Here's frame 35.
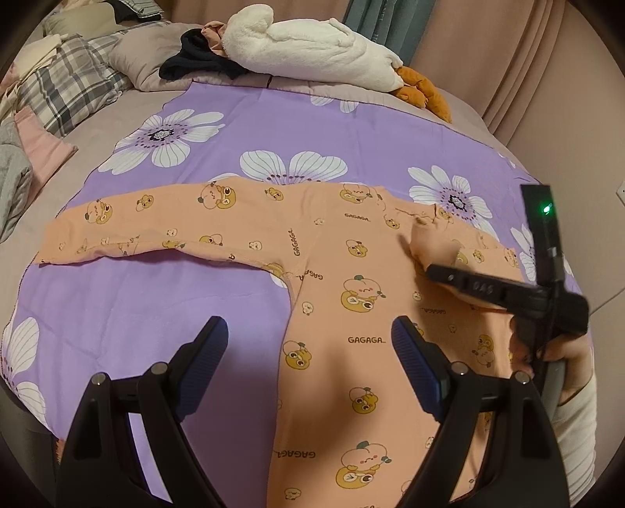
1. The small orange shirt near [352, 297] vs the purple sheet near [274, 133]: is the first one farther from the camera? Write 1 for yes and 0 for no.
0
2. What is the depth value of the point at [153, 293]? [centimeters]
about 18.6 centimeters
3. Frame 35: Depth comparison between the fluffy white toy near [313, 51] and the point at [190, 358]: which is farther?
the fluffy white toy near [313, 51]
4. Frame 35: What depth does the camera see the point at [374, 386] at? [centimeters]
about 17.8 centimeters
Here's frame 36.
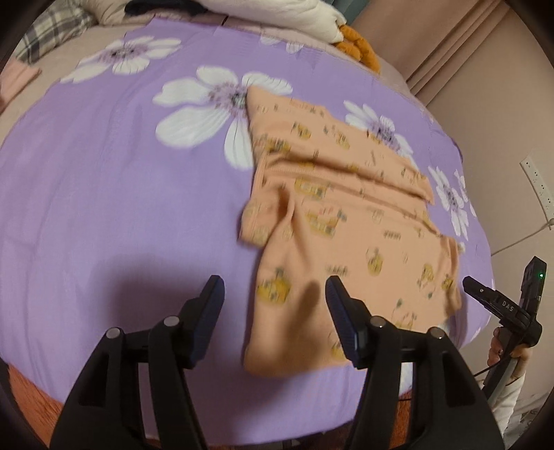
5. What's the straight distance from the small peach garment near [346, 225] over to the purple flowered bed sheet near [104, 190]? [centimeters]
about 22.1 centimeters
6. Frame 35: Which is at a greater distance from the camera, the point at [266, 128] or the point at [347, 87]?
the point at [347, 87]
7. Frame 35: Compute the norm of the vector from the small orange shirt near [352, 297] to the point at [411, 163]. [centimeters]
about 37.1 centimeters
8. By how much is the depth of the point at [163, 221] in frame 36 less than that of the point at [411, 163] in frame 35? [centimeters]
31.8 centimeters
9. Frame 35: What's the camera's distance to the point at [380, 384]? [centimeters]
about 18.0 centimeters
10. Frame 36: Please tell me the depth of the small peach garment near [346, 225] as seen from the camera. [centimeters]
about 20.3 centimeters
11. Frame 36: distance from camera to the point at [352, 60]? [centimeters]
about 49.8 centimeters
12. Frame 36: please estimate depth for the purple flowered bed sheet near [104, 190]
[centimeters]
about 12.4 centimeters
